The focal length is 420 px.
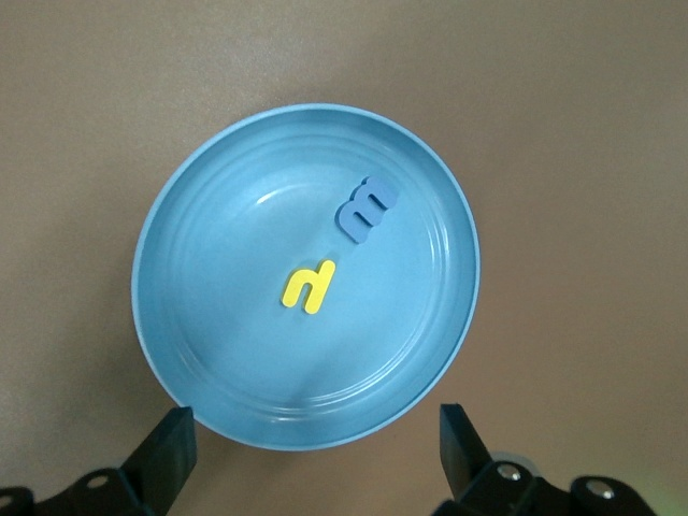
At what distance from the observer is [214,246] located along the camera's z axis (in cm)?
22.8

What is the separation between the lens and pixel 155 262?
0.687 ft

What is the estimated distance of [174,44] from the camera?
0.207m

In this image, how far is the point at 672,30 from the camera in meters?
0.296

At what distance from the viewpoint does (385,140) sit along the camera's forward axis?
0.234m

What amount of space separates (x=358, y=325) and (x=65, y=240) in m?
0.168

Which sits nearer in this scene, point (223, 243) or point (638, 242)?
point (223, 243)

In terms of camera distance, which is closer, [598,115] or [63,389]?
[63,389]

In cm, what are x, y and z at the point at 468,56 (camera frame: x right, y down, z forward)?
(7.5, -12.5, 25.4)

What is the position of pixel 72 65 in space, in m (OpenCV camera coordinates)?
(-0.130, -0.093, 0.196)

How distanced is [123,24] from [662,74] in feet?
1.163

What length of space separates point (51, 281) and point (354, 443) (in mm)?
208

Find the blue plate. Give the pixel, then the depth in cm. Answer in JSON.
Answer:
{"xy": [216, 194], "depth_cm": 22.1}

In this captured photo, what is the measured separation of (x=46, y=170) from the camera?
201mm

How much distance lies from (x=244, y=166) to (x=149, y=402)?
14.5 centimetres

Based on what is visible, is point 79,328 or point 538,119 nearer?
point 79,328

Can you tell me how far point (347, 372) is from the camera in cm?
26.6

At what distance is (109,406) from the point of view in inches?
9.10
